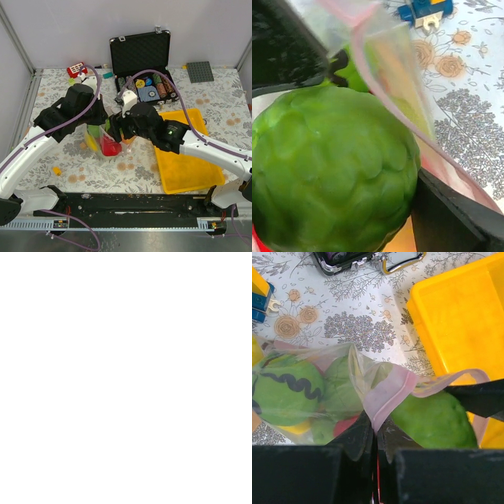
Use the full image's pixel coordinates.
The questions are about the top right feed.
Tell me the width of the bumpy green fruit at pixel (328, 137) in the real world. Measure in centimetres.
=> approximately 6.5cm
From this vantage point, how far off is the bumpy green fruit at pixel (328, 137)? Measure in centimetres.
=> approximately 10.8cm
